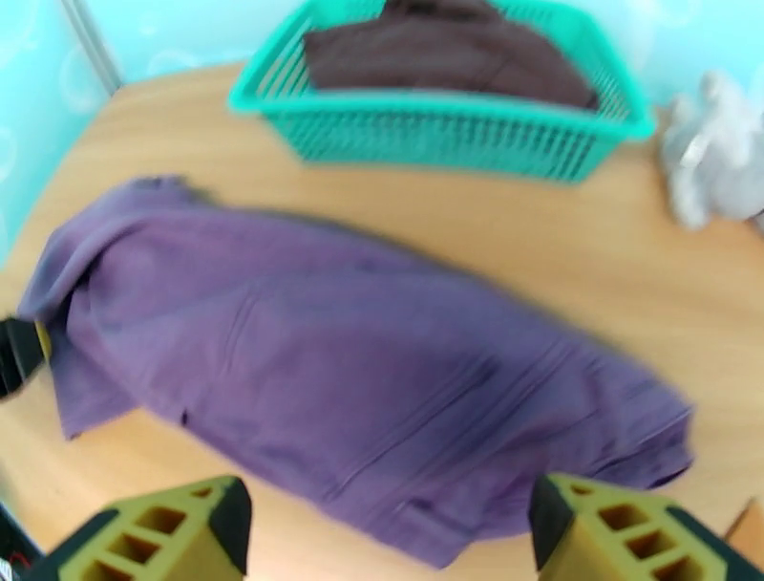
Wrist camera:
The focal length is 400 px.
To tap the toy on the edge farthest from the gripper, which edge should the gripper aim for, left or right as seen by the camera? right
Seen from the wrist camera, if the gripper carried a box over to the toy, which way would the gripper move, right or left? right
